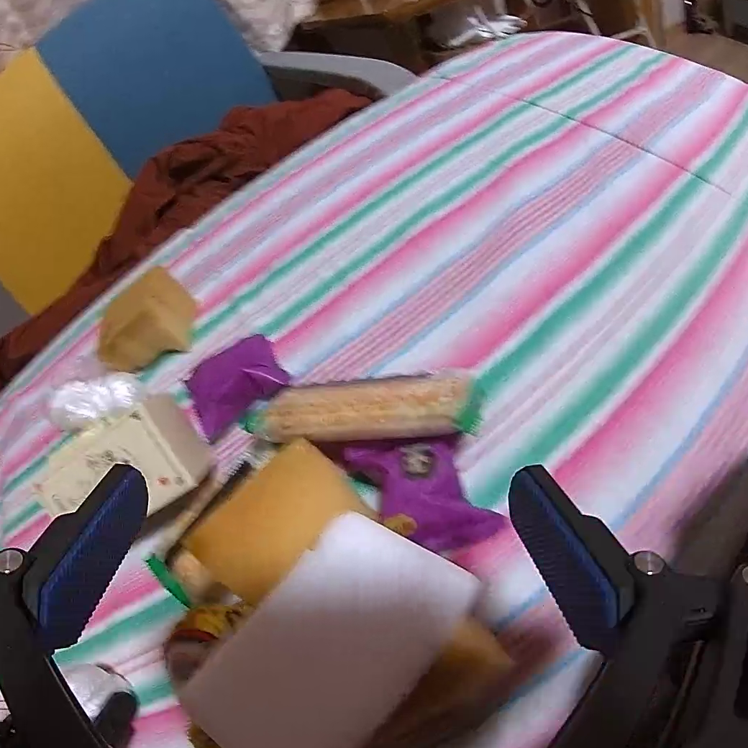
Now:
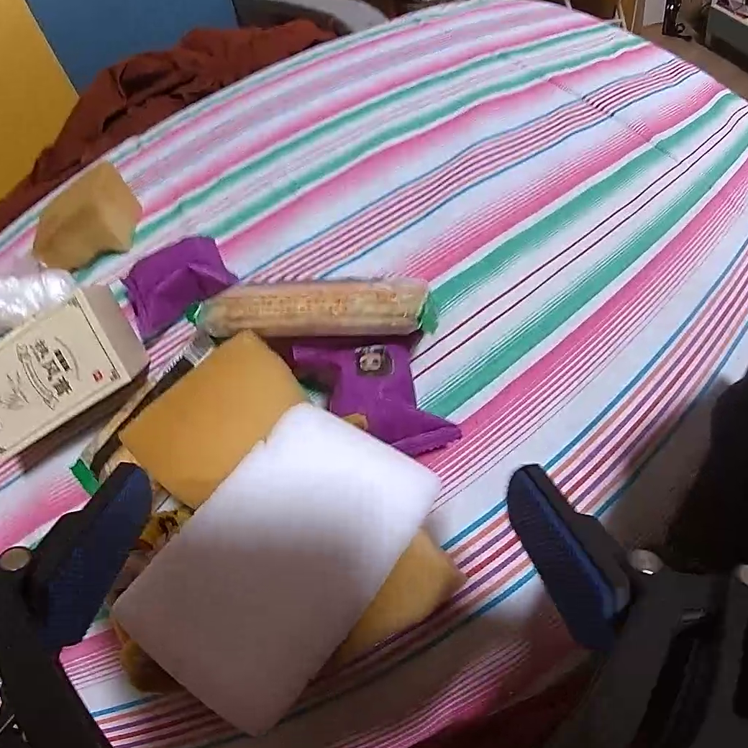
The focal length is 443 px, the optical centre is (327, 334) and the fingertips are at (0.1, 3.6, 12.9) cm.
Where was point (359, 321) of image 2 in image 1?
[402, 424]
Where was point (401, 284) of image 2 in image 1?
[444, 380]
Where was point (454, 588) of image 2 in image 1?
[505, 667]
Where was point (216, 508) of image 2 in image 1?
[272, 603]
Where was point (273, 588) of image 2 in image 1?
[322, 677]
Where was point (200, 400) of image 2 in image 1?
[258, 506]
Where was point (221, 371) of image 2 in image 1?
[277, 479]
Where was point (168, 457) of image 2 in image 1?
[230, 557]
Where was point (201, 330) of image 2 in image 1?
[258, 437]
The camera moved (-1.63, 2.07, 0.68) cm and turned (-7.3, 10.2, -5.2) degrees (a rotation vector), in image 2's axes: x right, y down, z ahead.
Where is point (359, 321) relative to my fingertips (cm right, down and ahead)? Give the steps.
In image 1: (402, 424)
Lens distortion: small
Corrected for the turn = (402, 424) rotated by (7.3, -10.2, 5.2) degrees = (316, 368)
Parallax in y = 368 − 321 = 47 px
Pixels from centre = 368 − 334 = 34 px
Depth = (focal length × move down − pixels from centre × move ahead) ÷ parallax = (443 × 2.07 − 34 × 0.68) ÷ 47 = (917.01 − 23.12) ÷ 47 = 893.89 ÷ 47 = 19.0 cm
Right of the camera = (x − centre x) × depth ÷ focal length = (359 − 327) × 19.0 ÷ 443 = 1.4 cm
Down from the camera = (y − centre y) × depth ÷ focal length = (321 − 334) × 19.0 ÷ 443 = -0.6 cm
Offset = (right, down, depth) − fingertips = (1.4, -0.6, 19.0) − (0.1, 3.6, 12.9) = (1.3, -4.2, 6.1) cm
Would the fingertips close on that exact spot? no
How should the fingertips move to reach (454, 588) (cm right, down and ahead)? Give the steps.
In image 1: (505, 667)
Lens distortion: too large to triangulate
Depth by eye ≈ 13.7 cm
Right of the camera ≈ 4.7 cm
Down from the camera ≈ 9.2 cm
Offset = (right, down, depth) − fingertips = (4.7, 9.2, 13.7) − (0.1, 3.6, 12.9) = (4.6, 5.6, 0.8) cm
Would the fingertips close on that exact spot? no
